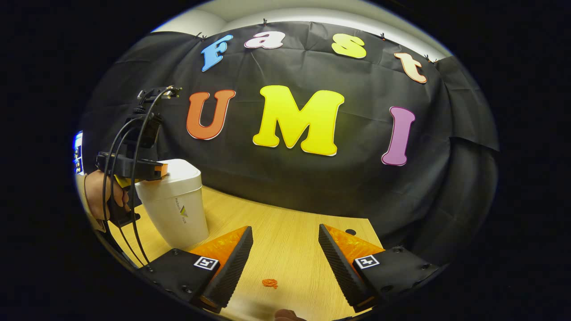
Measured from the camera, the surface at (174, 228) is 27.4 centimetres away.
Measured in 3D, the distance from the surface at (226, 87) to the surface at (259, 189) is 61.4 centimetres.
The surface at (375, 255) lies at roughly 6.4 centimetres from the camera.
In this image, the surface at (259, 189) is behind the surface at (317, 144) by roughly 12.6 centimetres.
